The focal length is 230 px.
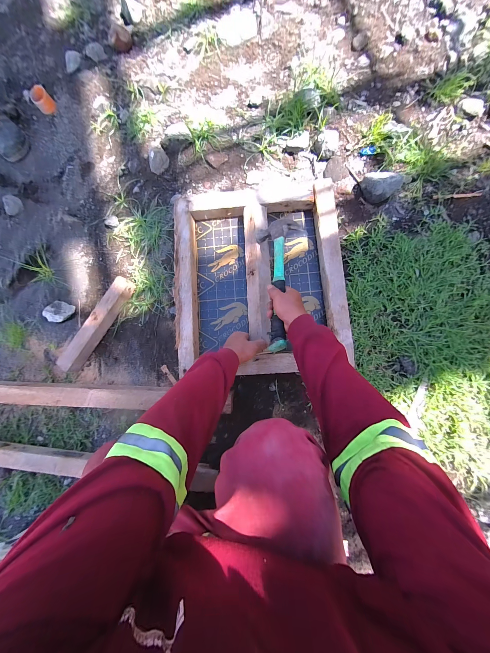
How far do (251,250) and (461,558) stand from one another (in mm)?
589

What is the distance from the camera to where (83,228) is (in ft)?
2.608

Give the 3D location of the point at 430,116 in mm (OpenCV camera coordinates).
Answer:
(571, -648, 719)

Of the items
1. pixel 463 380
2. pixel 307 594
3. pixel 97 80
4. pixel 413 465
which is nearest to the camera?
pixel 307 594

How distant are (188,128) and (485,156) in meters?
0.898

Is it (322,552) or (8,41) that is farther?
(8,41)

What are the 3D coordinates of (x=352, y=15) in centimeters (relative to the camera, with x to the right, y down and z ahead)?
(35.5, -102.2, 76.8)

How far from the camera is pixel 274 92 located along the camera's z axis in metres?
0.765

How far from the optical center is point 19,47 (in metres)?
0.843

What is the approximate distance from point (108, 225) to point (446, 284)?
103.4 cm

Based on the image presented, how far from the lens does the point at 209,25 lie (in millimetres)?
790

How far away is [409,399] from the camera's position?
1.977ft

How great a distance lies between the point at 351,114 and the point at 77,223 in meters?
0.960

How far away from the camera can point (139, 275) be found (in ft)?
2.416

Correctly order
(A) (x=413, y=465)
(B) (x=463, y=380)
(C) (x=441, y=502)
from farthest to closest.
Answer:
1. (B) (x=463, y=380)
2. (A) (x=413, y=465)
3. (C) (x=441, y=502)

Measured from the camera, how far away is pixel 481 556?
18.2cm

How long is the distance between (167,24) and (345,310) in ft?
3.826

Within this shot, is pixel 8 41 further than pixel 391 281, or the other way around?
pixel 8 41

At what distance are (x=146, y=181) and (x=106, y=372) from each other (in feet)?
2.081

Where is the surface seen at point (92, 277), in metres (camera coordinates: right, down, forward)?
(-0.500, -0.161, 0.767)

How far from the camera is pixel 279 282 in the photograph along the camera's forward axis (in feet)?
1.672

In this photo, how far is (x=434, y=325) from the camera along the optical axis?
2.023 feet

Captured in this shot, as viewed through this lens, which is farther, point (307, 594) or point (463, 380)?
point (463, 380)
